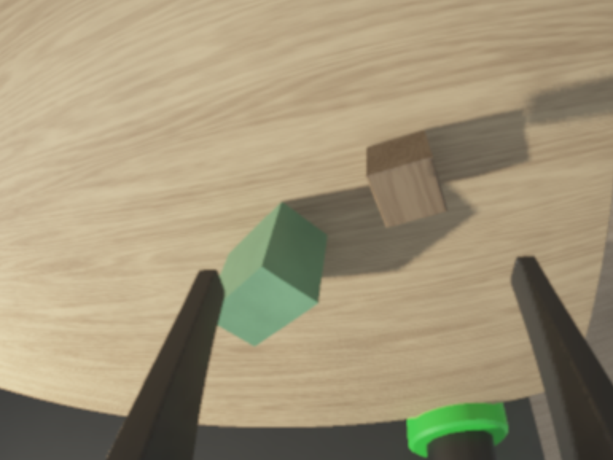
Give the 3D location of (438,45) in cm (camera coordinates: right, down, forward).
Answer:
(5.0, -7.1, 13.8)

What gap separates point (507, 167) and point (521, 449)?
0.532 metres

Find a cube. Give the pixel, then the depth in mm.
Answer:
(405, 179), 147 mm

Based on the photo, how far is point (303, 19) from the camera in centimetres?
13.9

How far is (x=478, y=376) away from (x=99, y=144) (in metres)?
0.293

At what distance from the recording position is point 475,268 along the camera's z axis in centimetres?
20.6

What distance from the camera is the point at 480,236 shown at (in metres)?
0.192

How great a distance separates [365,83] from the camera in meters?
0.152

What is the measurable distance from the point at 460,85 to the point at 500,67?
0.018m

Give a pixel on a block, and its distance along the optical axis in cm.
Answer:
(273,276), 16.1 cm

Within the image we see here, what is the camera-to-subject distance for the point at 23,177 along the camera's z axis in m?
0.213

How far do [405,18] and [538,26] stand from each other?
0.055m

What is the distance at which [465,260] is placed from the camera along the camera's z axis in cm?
20.3

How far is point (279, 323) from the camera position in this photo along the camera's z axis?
180 mm

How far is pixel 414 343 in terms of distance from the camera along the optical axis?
9.92 inches

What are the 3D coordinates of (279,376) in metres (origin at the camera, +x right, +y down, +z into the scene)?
(-0.023, 0.112, 0.296)
